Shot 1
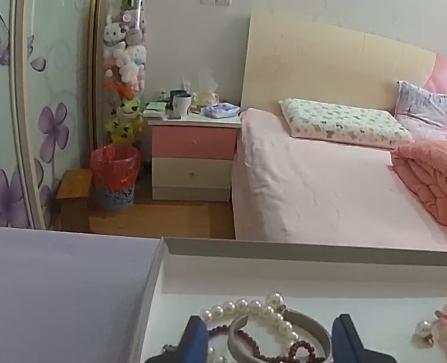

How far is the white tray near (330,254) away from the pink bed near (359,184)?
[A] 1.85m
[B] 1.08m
B
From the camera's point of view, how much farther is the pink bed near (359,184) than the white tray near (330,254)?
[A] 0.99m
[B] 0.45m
A
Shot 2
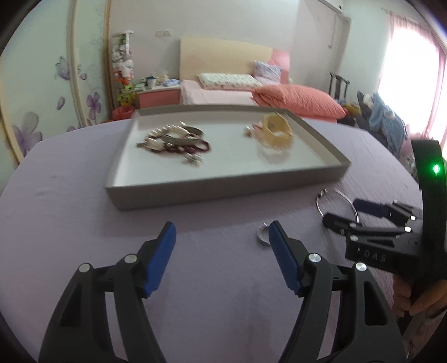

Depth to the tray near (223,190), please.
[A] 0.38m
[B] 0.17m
B
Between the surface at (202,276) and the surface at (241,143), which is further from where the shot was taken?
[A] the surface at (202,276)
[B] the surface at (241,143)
B
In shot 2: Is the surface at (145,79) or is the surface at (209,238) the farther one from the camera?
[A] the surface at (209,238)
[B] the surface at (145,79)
B
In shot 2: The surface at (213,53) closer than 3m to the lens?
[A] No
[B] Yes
B
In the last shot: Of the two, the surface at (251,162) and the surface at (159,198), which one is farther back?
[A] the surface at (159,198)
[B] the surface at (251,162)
B
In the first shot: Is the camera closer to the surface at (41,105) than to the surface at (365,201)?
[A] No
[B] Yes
A
